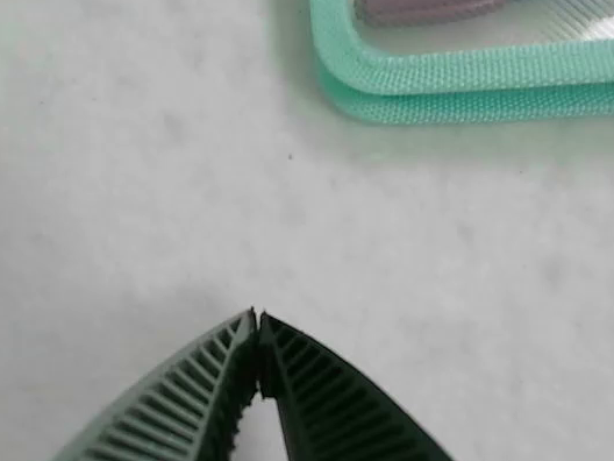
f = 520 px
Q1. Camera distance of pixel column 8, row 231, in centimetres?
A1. 20.6 centimetres

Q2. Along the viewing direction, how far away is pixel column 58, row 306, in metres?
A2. 0.202 metres

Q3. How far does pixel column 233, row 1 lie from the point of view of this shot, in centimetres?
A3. 20.5 centimetres

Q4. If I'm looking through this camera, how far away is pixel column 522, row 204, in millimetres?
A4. 190 millimetres

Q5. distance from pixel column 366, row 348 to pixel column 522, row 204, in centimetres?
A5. 7.5 centimetres

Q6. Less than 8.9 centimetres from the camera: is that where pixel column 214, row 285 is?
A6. No

